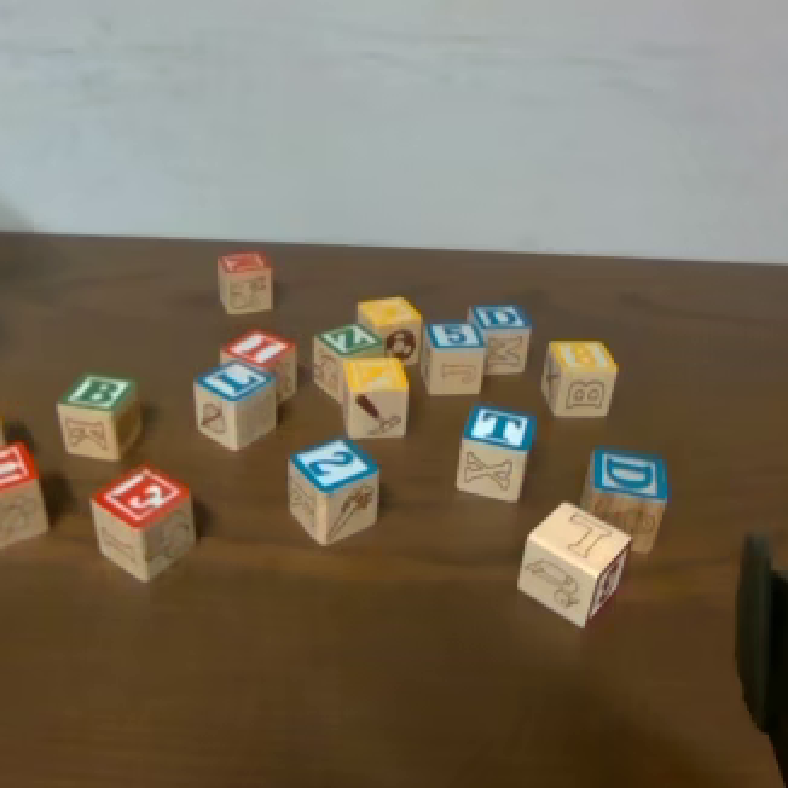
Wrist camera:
the red-lettered cube at (141, 506) left-right relation to gripper:
left
jaw tips to the red-lettered cube at (141, 506) forward along the gripper's pointing direction:
19.0 centimetres
the blue-lettered cube at (334, 472) fingertip range:
23.8 centimetres
